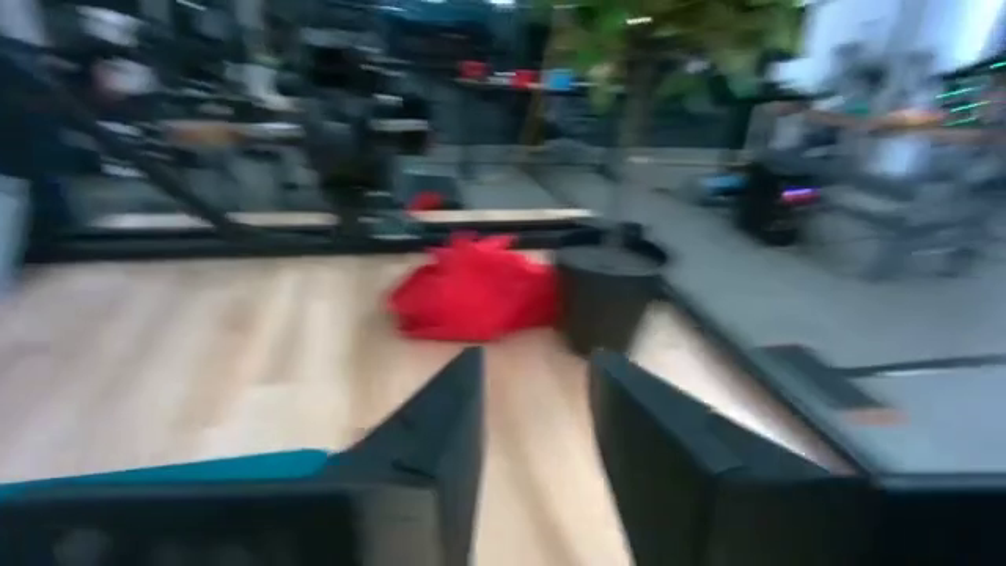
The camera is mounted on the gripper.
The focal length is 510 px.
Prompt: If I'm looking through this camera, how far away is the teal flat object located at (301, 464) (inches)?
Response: 10.3

